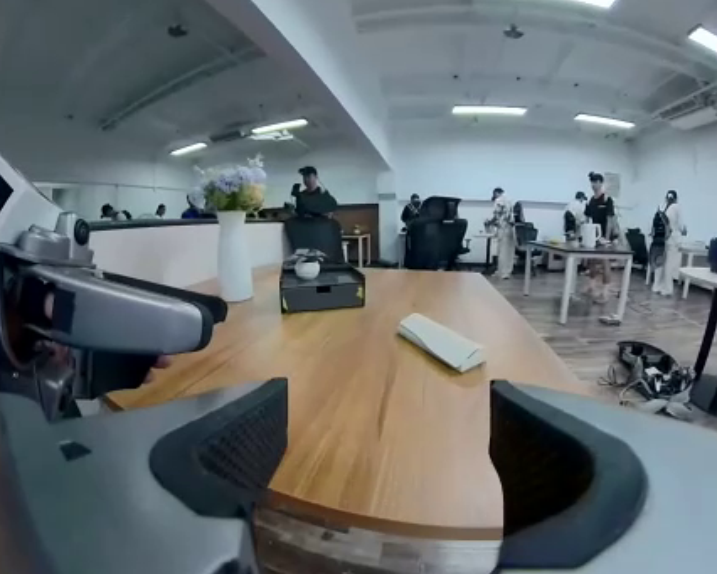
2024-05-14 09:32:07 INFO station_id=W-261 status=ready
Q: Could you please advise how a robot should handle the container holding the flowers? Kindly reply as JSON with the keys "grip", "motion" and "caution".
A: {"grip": "gently around the body", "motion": "slow and upright", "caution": "it is tall and could tip over or break"}
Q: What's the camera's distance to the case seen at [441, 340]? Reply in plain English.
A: From where the picture was taken, the case seen at [441, 340] is about 0.40 metres away.
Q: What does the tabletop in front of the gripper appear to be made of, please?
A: It appears to be made of wood, or a wood-effect laminate.
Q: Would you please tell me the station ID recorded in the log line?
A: W-261
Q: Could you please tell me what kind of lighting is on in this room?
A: Bright overhead strip lights
